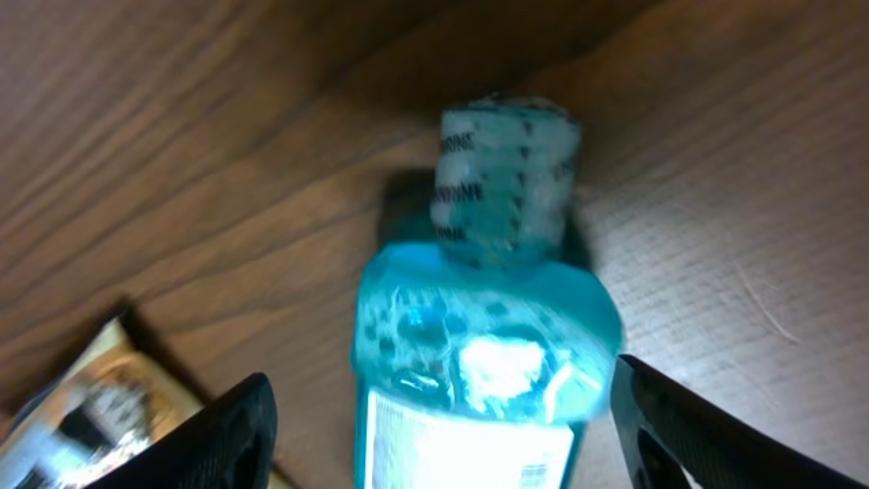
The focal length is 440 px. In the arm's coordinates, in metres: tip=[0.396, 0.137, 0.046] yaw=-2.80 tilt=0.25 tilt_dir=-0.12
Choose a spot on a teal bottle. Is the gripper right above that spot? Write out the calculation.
Teal bottle: pixel (486, 344)
Spot straight below the gripper: (444, 364)
Gap right in the picture ≈ 0.010 m
Gap up in the picture ≈ 0.007 m
Picture right, in the arm's axes = (cos(yaw), sin(yaw)) = (cos(-2.80), sin(-2.80)) = (-0.942, -0.335)
Picture up, in the arm's axes = (-sin(yaw), cos(yaw)) = (0.335, -0.942)
Move = gap right × picture right + gap up × picture up = 0.010 × (-0.942, -0.335) + 0.007 × (0.335, -0.942) = (-0.007, -0.010) m
Goal = tip + move = (0.396, 0.137) + (-0.007, -0.010) = (0.389, 0.127) m
Length of the move = √((-0.007)² + (-0.010)²) = 0.012 m
Lined up (within 0.02 m)? 0.012 < 0.02, so yes
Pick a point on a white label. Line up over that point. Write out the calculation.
White label: pixel (429, 450)
Spot straight below the gripper: (444, 364)
Gap right in the picture ≈ -0.003 m
Gap up in the picture ≈ -0.027 m
Picture right, in the arm's axes = (cos(yaw), sin(yaw)) = (cos(-2.80), sin(-2.80)) = (-0.942, -0.335)
Picture up, in the arm's axes = (-sin(yaw), cos(yaw)) = (0.335, -0.942)
Move = gap right × picture right + gap up × picture up = -0.003 × (-0.942, -0.335) + (-0.027) × (0.335, -0.942) = (-0.006, 0.026) m
Goal = tip + move = (0.396, 0.137) + (-0.006, 0.026) = (0.390, 0.163) m
Length of the move = √((-0.006)² + 0.026²) = 0.027 m
Already lined up (within 0.02 m)? 0.027 ≥ 0.02, so no
